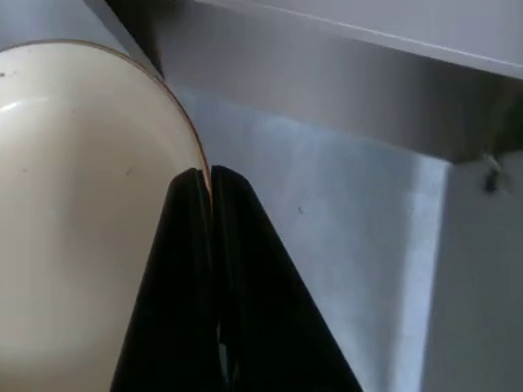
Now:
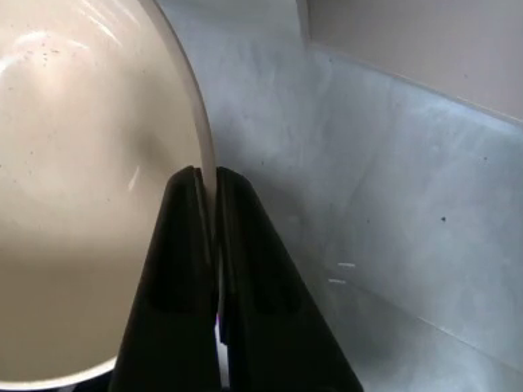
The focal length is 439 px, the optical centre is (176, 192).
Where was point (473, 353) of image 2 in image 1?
[340, 317]
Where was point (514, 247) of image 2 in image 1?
[355, 225]
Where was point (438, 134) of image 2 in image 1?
[286, 143]
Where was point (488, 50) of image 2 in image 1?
[298, 75]
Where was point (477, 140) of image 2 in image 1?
[315, 144]
